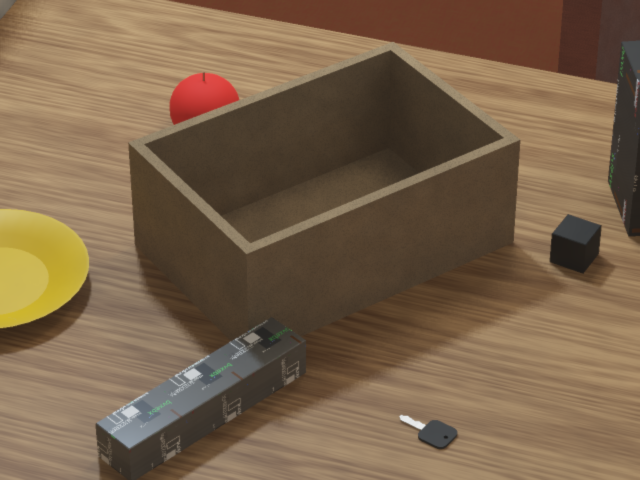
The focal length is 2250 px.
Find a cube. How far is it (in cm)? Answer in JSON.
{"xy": [575, 243], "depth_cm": 208.8}
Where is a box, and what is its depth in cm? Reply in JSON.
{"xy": [200, 399], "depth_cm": 190.8}
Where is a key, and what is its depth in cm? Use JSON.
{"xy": [433, 432], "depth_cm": 192.9}
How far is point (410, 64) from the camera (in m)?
2.17
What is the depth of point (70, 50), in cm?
240.5
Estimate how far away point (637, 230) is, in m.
2.14
